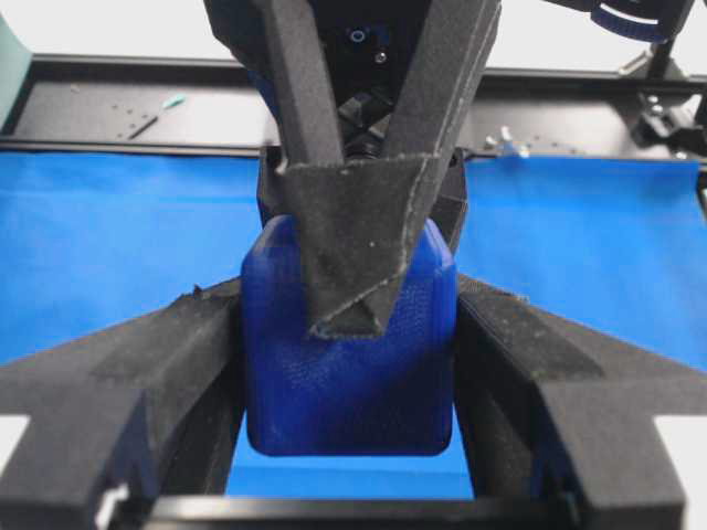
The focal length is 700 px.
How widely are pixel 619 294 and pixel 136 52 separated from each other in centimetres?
60.8

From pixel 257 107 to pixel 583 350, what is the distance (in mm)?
686

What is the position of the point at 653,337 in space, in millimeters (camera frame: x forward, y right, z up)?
(528, 235, -58)

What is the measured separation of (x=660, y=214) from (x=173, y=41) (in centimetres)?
58.7

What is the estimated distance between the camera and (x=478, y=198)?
636 mm

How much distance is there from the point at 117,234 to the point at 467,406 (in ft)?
1.689

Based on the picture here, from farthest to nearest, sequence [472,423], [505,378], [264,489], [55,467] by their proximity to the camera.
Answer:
[264,489], [472,423], [505,378], [55,467]

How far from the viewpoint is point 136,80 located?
0.792 meters

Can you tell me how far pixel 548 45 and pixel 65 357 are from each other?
0.853m

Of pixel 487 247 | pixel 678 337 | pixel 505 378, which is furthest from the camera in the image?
pixel 487 247

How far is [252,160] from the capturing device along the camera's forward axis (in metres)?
0.663

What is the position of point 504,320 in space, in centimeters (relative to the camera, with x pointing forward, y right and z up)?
(12.0, 2.8, -1.0)

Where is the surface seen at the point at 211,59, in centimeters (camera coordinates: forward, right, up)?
(79.6, -14.7, 22.9)

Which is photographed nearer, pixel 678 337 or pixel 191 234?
pixel 678 337

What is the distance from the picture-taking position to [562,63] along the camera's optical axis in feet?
2.698

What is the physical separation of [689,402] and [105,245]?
560mm

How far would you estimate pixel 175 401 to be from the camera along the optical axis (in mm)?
104

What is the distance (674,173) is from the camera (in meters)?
0.640

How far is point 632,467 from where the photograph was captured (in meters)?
0.075

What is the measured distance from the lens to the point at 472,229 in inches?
24.02

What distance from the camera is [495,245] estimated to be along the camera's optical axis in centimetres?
59.6

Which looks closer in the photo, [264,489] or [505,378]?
[505,378]
